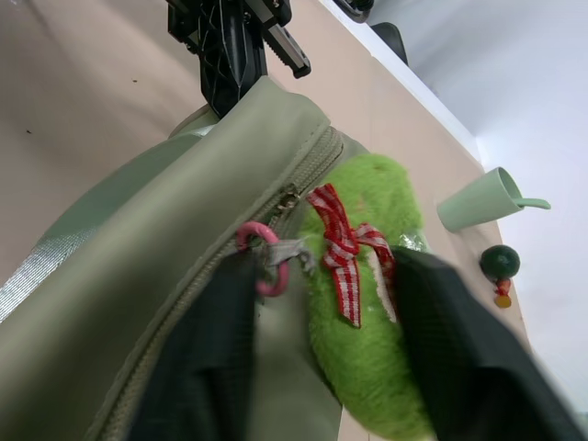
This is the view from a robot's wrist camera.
### Please give distance of the spot at (182, 189) from the spot at (389, 420). [m]
0.074

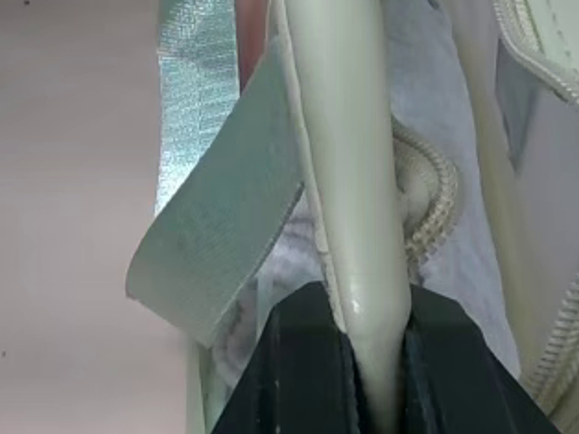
### Please give distance of the spot at (288, 58) from the spot at (386, 78). [m]
0.013

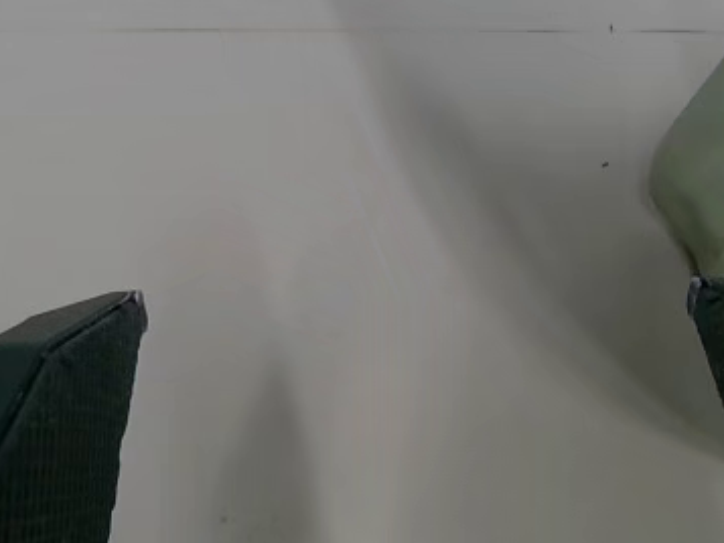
### Please give distance of the spot at (556, 432) from the spot at (720, 86). [m]
0.117

